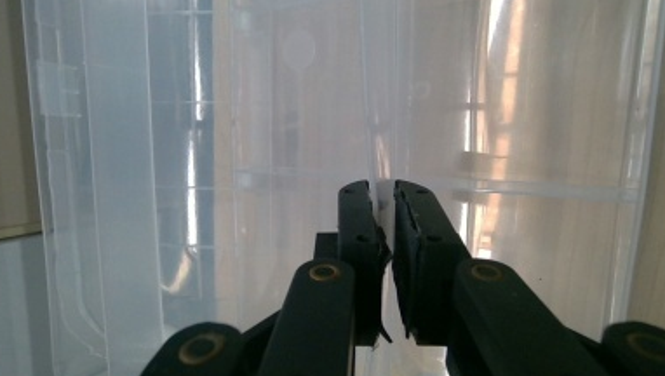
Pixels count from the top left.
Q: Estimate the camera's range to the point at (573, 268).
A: Approximately 0.247 metres.
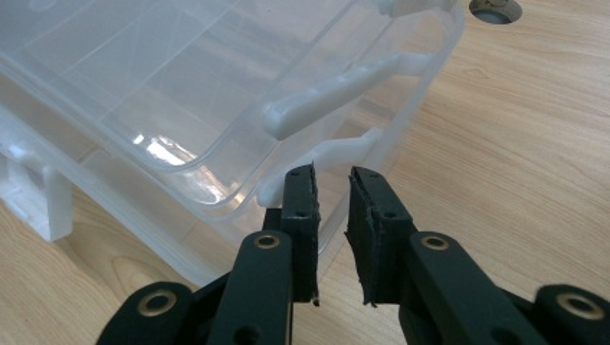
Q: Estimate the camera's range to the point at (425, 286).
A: Approximately 0.061 metres.
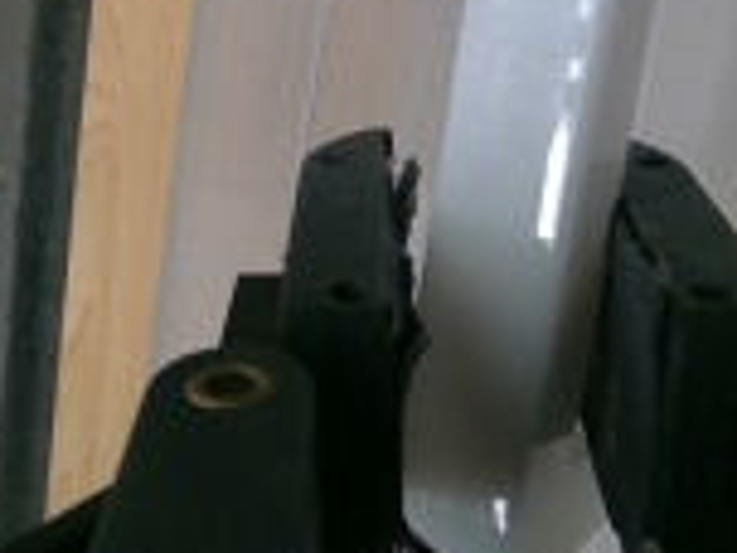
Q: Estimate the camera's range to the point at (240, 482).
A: Approximately 0.066 metres.
